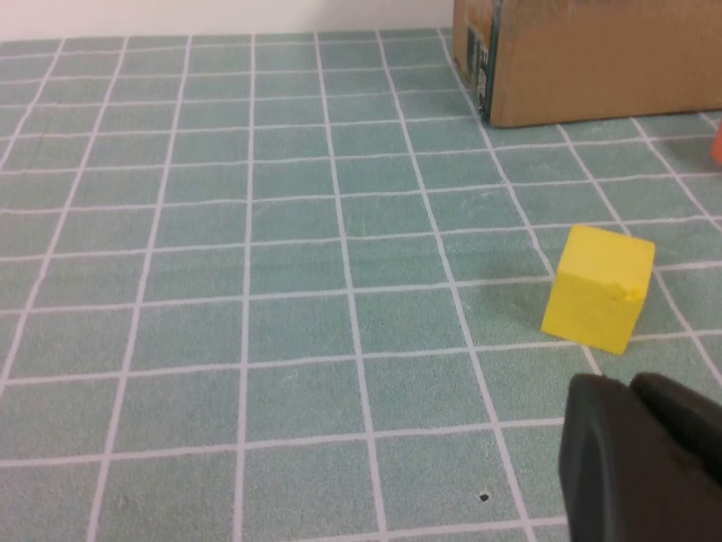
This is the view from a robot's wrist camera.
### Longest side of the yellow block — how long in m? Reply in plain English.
The length of the yellow block is about 0.049 metres.

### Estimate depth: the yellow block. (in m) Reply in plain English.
The yellow block lies at roughly 0.273 metres from the camera.

